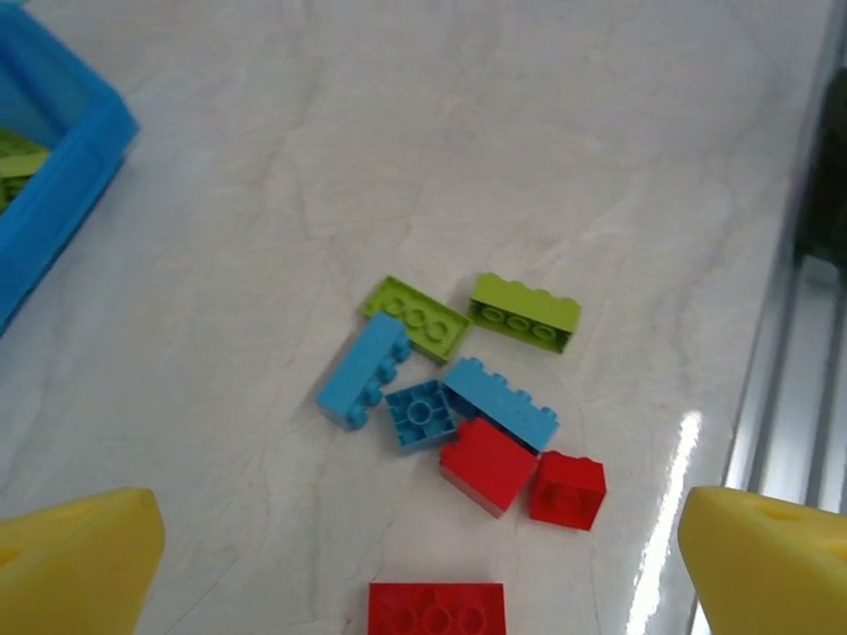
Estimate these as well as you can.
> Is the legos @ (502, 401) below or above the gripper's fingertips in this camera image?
above
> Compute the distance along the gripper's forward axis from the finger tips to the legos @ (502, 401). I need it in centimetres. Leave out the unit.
16.1
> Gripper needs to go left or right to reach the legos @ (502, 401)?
right
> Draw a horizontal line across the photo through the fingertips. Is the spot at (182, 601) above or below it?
below
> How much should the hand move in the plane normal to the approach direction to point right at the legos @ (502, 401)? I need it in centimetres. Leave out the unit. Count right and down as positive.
[4.6, 8.8]
